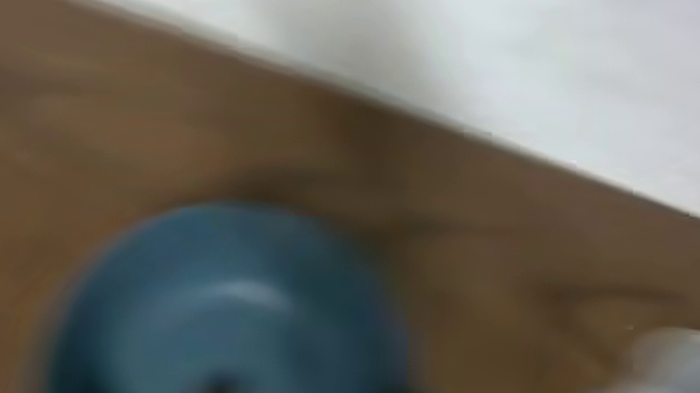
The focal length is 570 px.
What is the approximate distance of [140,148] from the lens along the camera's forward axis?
357 millimetres

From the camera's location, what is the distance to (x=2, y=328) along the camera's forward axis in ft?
0.957

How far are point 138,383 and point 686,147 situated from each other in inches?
13.81

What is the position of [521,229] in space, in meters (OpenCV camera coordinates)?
(0.113, 0.022, 0.396)

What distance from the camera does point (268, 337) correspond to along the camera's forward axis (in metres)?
0.319

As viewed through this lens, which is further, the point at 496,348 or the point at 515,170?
the point at 515,170

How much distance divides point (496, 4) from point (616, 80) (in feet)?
0.277

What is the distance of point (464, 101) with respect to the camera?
0.392m

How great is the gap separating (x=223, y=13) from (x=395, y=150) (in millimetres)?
150

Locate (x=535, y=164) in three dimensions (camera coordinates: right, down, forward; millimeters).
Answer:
(131, -23, 423)

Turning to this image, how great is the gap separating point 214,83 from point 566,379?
0.296 meters

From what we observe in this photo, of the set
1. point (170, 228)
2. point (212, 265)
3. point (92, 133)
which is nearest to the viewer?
point (170, 228)

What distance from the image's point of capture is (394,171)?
0.394m

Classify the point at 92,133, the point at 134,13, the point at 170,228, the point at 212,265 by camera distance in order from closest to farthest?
1. the point at 170,228
2. the point at 212,265
3. the point at 92,133
4. the point at 134,13

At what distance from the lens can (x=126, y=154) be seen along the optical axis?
0.353 metres

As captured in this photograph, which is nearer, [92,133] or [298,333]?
[298,333]

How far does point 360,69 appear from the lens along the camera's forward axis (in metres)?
0.390

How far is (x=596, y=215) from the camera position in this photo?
0.415m

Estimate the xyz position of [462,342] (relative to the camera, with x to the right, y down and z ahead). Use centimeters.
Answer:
(6.7, 8.8, 35.2)

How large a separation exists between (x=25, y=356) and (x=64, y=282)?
4.4 centimetres

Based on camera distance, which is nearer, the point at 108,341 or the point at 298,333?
the point at 108,341

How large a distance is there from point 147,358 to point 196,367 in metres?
0.027

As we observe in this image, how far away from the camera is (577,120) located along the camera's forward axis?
37.6cm
